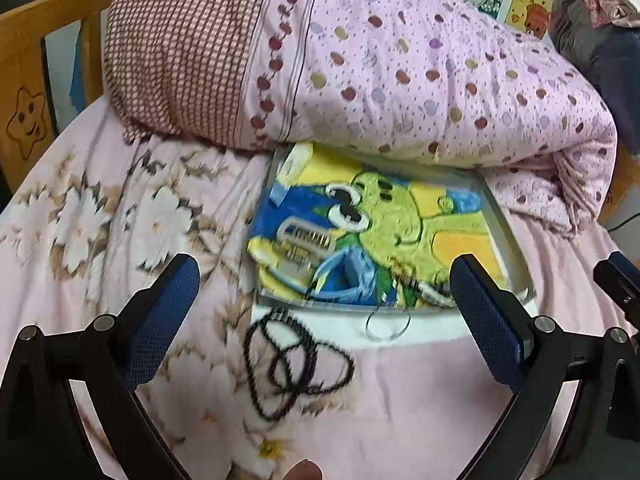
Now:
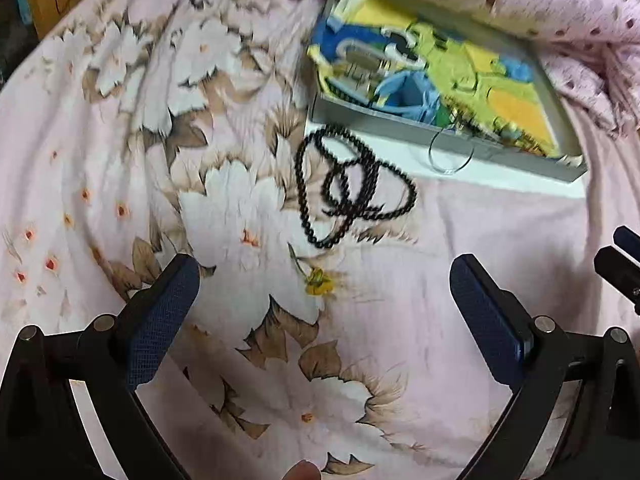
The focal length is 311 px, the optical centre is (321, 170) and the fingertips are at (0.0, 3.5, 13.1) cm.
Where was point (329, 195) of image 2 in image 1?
[274, 379]
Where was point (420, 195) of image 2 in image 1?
[358, 367]
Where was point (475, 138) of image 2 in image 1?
[412, 307]
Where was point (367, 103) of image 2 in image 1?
[305, 292]
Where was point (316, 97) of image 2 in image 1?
[259, 288]
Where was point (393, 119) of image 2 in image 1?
[330, 308]
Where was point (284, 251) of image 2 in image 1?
[239, 425]
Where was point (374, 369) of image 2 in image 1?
out of view
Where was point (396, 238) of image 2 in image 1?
[336, 409]
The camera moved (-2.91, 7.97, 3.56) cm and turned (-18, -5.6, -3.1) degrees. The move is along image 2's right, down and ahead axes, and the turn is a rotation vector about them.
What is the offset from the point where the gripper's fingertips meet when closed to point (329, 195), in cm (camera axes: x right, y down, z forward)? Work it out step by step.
Same point in image 1: (274, 379)
Lens distortion: too large to triangulate
Depth by eye ≈ 23.0 cm
Right of the camera = (x − centre x) × depth ÷ focal length = (329 − 321) × 23.0 ÷ 311 = 0.6 cm
Down from the camera = (y − centre y) × depth ÷ focal length = (195 − 170) × 23.0 ÷ 311 = 1.8 cm
Offset = (right, down, depth) − fingertips = (0.6, 1.8, 23.0) − (0.0, 3.5, 13.1) = (0.6, -1.7, 9.9) cm
Between the fingers? no
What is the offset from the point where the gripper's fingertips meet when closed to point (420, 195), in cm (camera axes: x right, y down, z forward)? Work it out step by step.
Same point in image 1: (358, 367)
Lens distortion: too large to triangulate
Depth by eye ≈ 24.9 cm
Right of the camera ≈ 8.3 cm
Down from the camera ≈ 2.1 cm
Offset = (right, down, depth) − fingertips = (8.3, 2.1, 24.9) − (0.0, 3.5, 13.1) = (8.3, -1.4, 11.8) cm
Between the fingers? no
